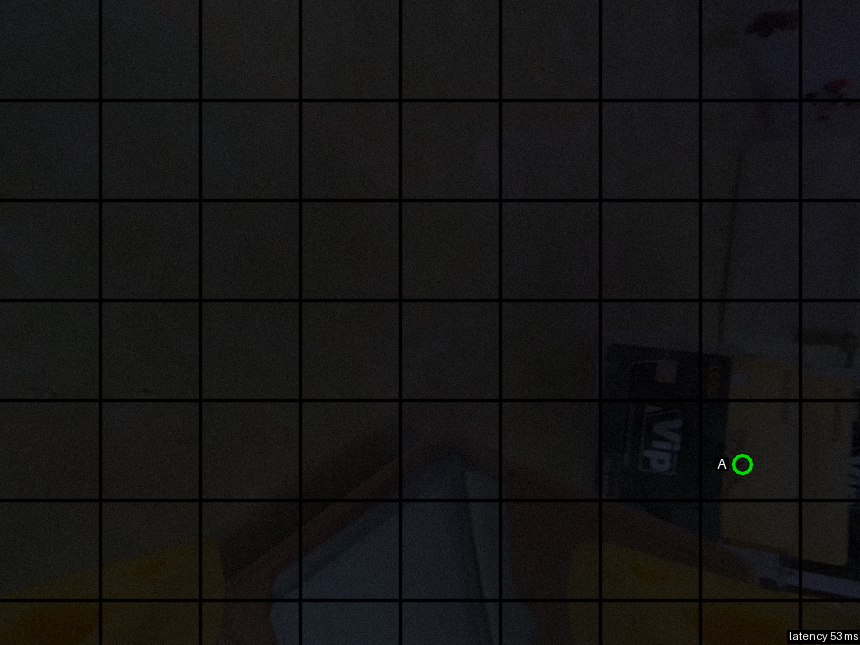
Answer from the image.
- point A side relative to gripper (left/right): Right.
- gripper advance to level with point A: 14.3 centimetres.
